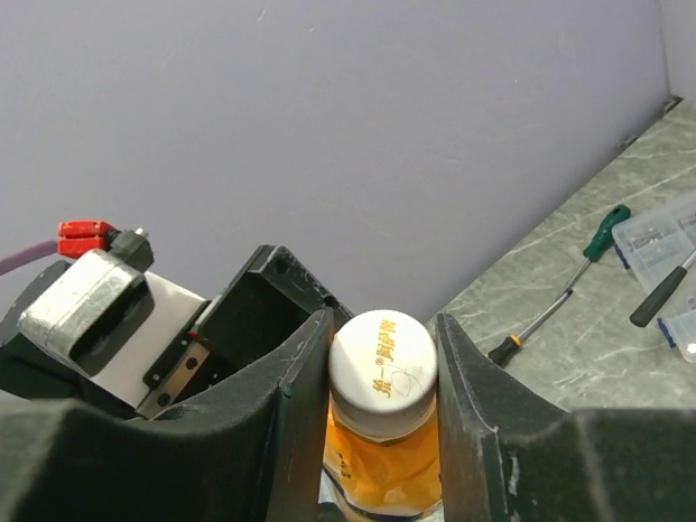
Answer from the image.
Q1. Which of pixel <386, 238> and pixel <12, 92> is at the greater distance from the camera? Use a full sentence.
A1. As for pixel <386, 238> and pixel <12, 92>, the farther away is pixel <386, 238>.

Q2. Farther one, pixel <373, 369> or pixel <305, 262>? Use a full sentence.
A2. Between pixel <305, 262> and pixel <373, 369>, the one that lies farther from the camera is pixel <305, 262>.

Q3. Pixel <205, 250> to pixel <373, 369>, how far? A rough figure will do. Use a full sentence.
A3. The actual distance between pixel <205, 250> and pixel <373, 369> is close to 0.51 m.

Q4. How far is pixel <463, 323> from me, looking through this camera? A rough figure will do. Use a full sentence.
A4. Seen from the camera, pixel <463, 323> lies at a depth of 0.69 m.

Q5. Distance to pixel <462, 239> exceeds distance to pixel <205, 250> by how much? A rough figure will do. Use a full sentence.
A5. Along the optical axis, pixel <462, 239> is offset behind pixel <205, 250> by 0.11 m.

Q6. Could you work out the distance between pixel <462, 239> and pixel <386, 238>? A rough figure will do. Use a full sentence.
A6. In the real scene, pixel <462, 239> and pixel <386, 238> are separated by 0.12 m, point to point.

Q7. How far would I have to move to get from pixel <463, 323> to pixel <305, 262> in a straight line? A rough figure will do. Use a full sentence.
A7. Between pixel <463, 323> and pixel <305, 262>, the distance is 0.24 m.

